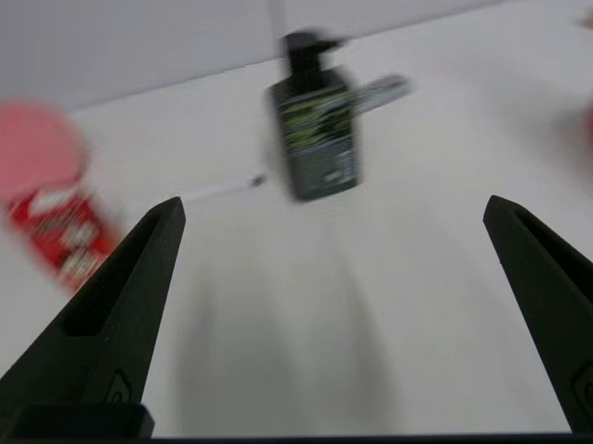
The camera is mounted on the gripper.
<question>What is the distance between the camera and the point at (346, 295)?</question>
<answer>Looks like 28.4 centimeters.</answer>
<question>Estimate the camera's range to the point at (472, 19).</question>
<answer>It's about 58.2 centimeters away.</answer>
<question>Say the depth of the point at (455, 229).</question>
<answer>Depth: 30.8 centimeters.</answer>
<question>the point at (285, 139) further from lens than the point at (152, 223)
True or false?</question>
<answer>true</answer>
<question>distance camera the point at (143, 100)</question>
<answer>Somewhere near 56.2 centimeters.</answer>
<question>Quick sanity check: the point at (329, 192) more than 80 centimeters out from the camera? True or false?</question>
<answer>false</answer>
